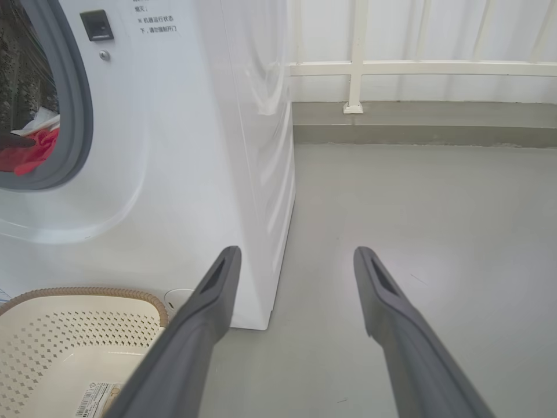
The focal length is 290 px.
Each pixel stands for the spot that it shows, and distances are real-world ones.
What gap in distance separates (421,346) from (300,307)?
1.655 feet

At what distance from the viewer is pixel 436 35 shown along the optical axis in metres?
1.04

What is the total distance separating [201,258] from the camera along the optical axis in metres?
0.38

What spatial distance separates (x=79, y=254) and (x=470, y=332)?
0.65m

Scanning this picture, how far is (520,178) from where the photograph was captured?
0.82m

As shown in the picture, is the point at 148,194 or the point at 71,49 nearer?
the point at 71,49

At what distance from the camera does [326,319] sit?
52.1 centimetres

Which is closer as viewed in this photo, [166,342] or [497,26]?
[166,342]

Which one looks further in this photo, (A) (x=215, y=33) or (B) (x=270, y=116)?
(B) (x=270, y=116)

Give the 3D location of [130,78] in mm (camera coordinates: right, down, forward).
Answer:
(-130, -115, 261)

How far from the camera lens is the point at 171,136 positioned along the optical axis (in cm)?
27.2

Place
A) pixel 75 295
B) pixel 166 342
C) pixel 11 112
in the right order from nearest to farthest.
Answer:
pixel 166 342
pixel 75 295
pixel 11 112

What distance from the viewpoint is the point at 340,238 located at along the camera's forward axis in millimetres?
693

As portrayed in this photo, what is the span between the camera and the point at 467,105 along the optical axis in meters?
1.11

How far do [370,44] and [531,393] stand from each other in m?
1.13

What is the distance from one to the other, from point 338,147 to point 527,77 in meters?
0.76

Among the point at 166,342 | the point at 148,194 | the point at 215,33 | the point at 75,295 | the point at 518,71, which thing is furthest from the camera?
the point at 518,71

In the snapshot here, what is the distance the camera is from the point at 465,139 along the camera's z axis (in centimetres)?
99.9

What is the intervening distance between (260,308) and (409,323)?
39.6cm

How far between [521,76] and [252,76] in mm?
1223

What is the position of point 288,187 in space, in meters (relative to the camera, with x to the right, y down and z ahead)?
(0.021, -0.050, 0.690)

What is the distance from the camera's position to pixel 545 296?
0.51 m

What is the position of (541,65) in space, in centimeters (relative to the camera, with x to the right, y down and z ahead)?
(90.9, -49.9, 96.2)
